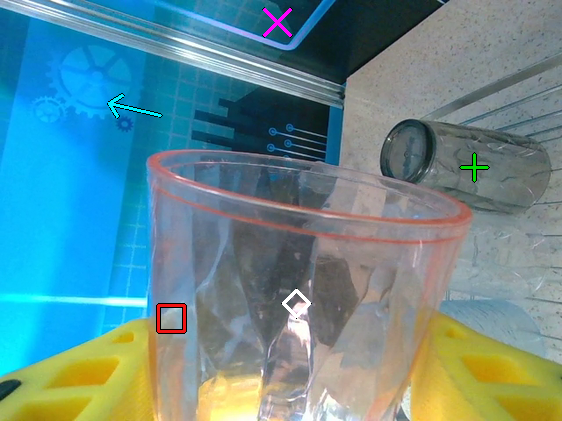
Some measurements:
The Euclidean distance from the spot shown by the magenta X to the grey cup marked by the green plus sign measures 46.7 cm.
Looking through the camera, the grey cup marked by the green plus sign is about 29.1 cm away.
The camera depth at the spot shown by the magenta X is 60.5 cm.
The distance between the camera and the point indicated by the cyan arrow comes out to 63.1 cm.
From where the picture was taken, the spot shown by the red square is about 6.7 cm away.
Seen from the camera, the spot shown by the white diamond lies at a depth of 6.1 cm.
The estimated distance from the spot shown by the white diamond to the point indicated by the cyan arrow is 69.2 cm.
